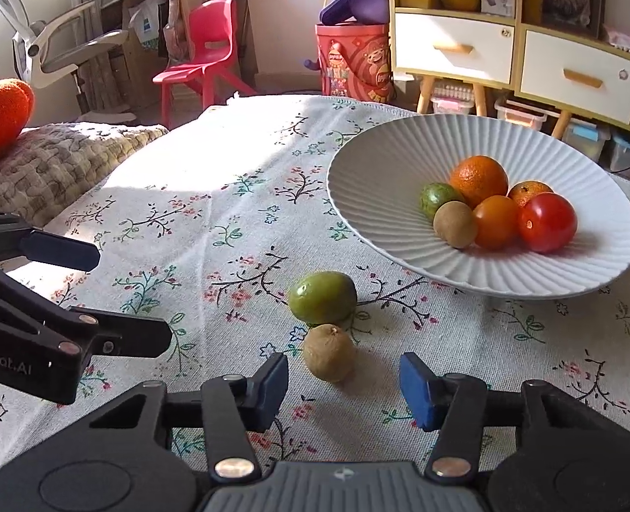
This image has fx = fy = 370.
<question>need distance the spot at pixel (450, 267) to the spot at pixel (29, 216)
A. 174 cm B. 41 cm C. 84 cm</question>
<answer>B.</answer>
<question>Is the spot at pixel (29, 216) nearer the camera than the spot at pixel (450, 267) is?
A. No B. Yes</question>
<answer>A.</answer>
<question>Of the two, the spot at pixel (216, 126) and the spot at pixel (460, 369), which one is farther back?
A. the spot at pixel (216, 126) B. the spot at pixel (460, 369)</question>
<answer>A.</answer>
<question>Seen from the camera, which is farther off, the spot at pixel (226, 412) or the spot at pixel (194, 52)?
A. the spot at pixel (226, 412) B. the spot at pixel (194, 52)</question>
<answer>B.</answer>
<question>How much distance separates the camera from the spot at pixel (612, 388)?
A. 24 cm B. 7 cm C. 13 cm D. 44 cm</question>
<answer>C.</answer>
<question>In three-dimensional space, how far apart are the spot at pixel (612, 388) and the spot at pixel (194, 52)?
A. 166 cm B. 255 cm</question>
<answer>A.</answer>
